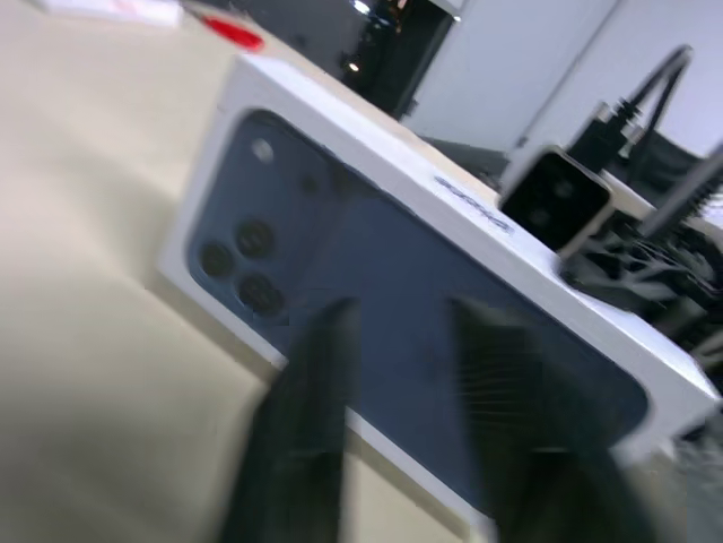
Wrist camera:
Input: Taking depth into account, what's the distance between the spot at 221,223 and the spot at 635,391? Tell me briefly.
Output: Estimated: 6.0 in.
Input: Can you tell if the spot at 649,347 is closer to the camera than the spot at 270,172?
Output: yes
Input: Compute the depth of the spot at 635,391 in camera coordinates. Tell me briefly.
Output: Maybe 5.3 in.
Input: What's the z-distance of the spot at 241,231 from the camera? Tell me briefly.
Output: The depth is 6.6 in.
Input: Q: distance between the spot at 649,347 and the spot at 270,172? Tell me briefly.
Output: Looks like 5.2 in.
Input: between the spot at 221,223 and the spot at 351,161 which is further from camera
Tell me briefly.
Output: The spot at 221,223 is the more distant one.
